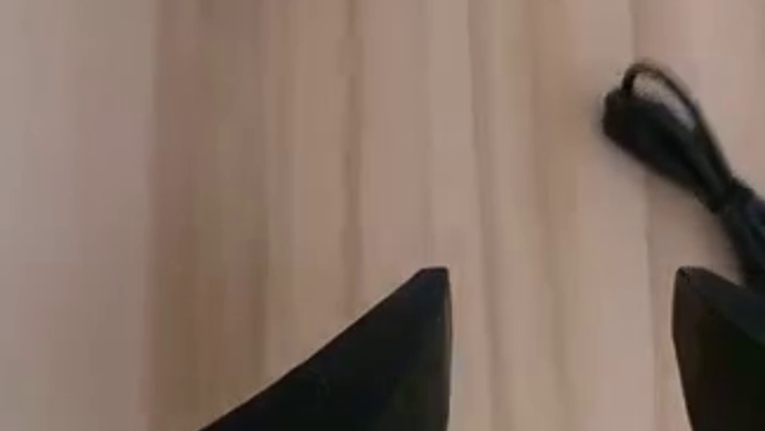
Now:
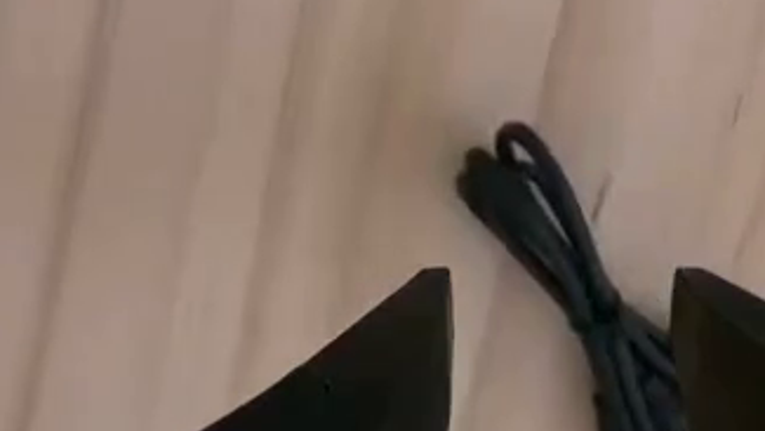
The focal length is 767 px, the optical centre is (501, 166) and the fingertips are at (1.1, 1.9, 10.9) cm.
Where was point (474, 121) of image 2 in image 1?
[599, 75]
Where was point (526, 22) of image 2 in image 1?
out of view
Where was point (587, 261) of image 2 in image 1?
[716, 153]
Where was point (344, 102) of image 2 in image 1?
[512, 78]
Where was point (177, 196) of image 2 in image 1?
[421, 162]
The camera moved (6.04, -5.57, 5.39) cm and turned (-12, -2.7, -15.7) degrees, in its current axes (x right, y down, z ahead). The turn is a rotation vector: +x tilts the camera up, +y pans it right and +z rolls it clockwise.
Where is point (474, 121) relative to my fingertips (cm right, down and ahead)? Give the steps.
Same point in image 1: (599, 75)
Lens distortion: small
Without the rotation = (599, 75) rotated by (12, 2.7, 15.7) degrees = (686, -57)
Parallax in x = 686 - 474 = 212 px
Pixels from centre = 686 - 501 = 185 px
Depth = (focal length * move right - pixels from centre * move ahead) / parallax = (767 * 6.04 - 185 * 5.39) / 212 = (4632.68 - 997.15) / 212 = 3635.53 / 212 = 17.1 cm
Right of the camera = (x - centre x) * depth / focal length = (474 - 501) * 17.1 / 767 = -0.6 cm
Down from the camera = (y - centre y) * depth / focal length = (121 - 166) * 17.1 / 767 = -1.0 cm
Offset = (right, down, depth) - fingertips = (-0.6, -1.0, 17.1) - (1.1, 1.9, 10.9) = (-1.7, -2.9, 6.2) cm
Between the fingers? no
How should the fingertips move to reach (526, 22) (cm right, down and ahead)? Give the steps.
Same point in image 1: out of view, so can't triangulate
Depth: about 17.3 cm
Right of the camera = (x - centre x) * depth / focal length = (526 - 501) * 17.3 / 767 = 0.6 cm
Down from the camera = (y - centre y) * depth / focal length = (22 - 166) * 17.3 / 767 = -3.2 cm
Offset = (right, down, depth) - fingertips = (0.6, -3.2, 17.3) - (1.1, 1.9, 10.9) = (-0.5, -5.1, 6.4) cm
Between the fingers? no
